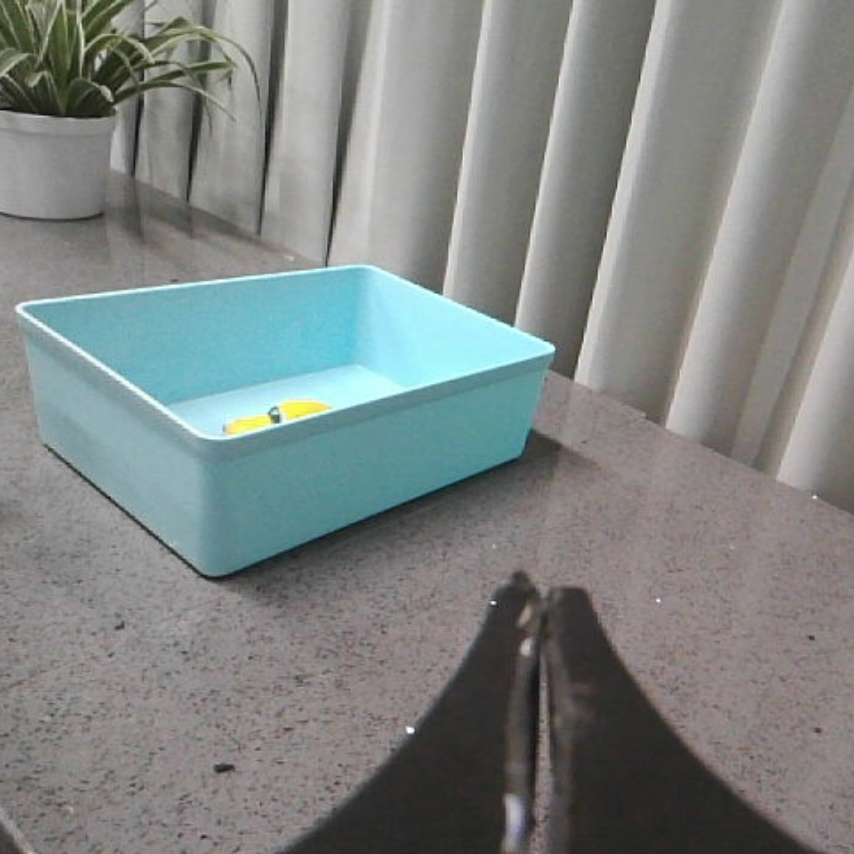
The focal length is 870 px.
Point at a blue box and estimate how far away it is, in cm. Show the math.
Location: (431, 386)
Opposite edges: (53, 446), (539, 391)
Size in pixels = √((539 − 53)² + (446 − 391)²) = 489 px
Actual size ≈ 35.2 cm
Depth = focal length × actual size ÷ size in pixels = 870 × 35.2 ÷ 489 = 62.6 cm
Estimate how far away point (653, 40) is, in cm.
77.8
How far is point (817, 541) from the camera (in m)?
0.70
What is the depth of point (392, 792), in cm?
6.9
